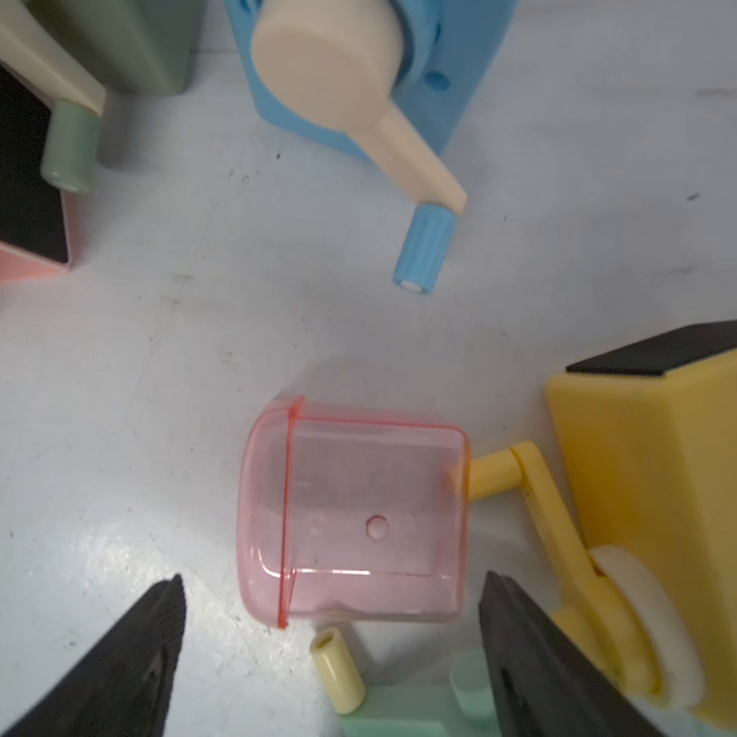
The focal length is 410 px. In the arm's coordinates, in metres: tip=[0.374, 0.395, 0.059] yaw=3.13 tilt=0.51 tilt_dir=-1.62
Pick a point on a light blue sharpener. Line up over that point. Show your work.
Light blue sharpener: pixel (455, 32)
Going straight down, the gripper lands at: (329, 543)
Error right in the picture ≈ 0.020 m
Error up in the picture ≈ 0.105 m
Picture right, in the arm's axes = (cos(yaw), sin(yaw)) = (cos(3.13), sin(3.13)) = (-1.000, 0.012)
Picture up, in the arm's axes = (-sin(yaw), cos(yaw)) = (-0.012, -1.000)
Move = error right · picture right + error up · picture up = 0.020 · (-1.000, 0.012) + 0.105 · (-0.012, -1.000) = (-0.021, -0.105) m
Target = tip + move = (0.374, 0.395) + (-0.021, -0.105) = (0.353, 0.290) m
Length of the move = √((-0.021)² + (-0.105)²) = 0.107 m
Lined up before moving (within 0.02 m)? 0.107 ≥ 0.02, so no
